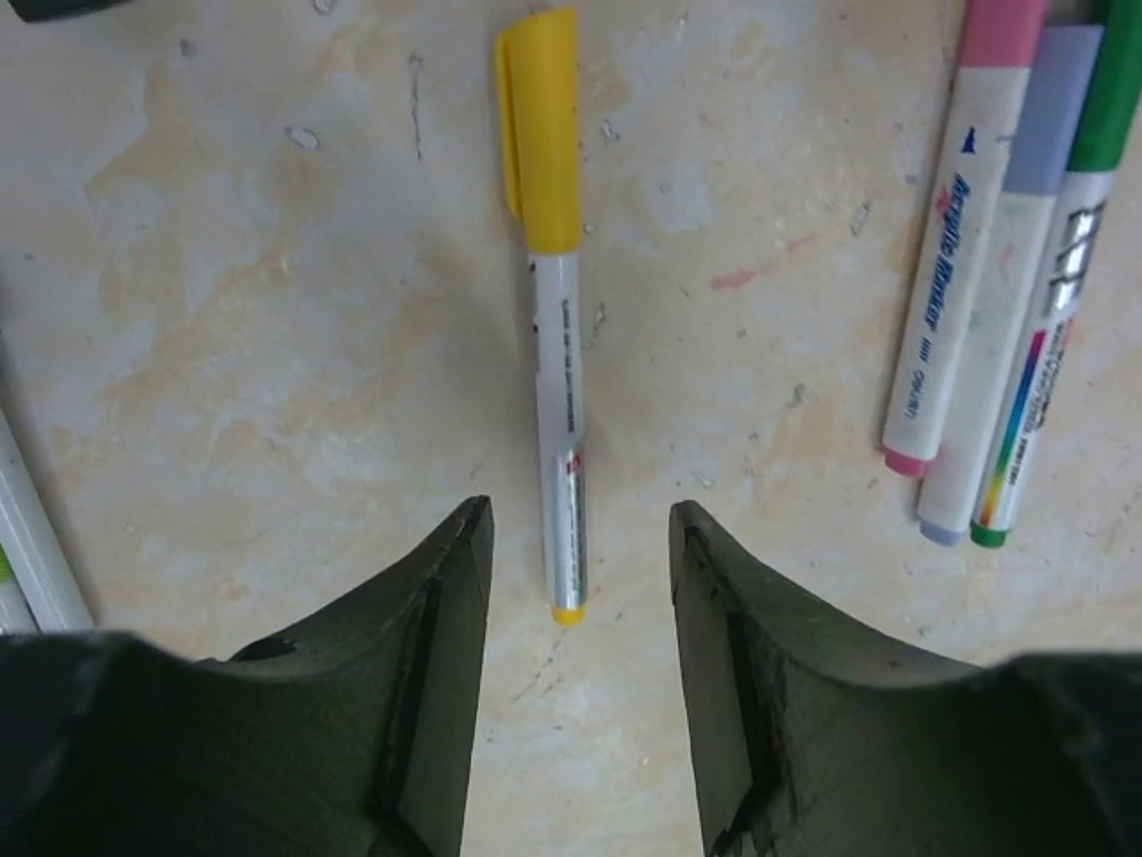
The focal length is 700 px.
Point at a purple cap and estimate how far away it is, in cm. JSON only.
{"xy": [1067, 49], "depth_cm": 13.0}
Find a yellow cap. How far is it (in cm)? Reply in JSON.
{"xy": [532, 49], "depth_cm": 12.1}
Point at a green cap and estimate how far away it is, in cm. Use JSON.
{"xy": [1116, 84], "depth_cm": 13.3}
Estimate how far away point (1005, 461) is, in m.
0.18
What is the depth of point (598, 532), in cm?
18.4
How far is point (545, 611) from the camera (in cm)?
19.4
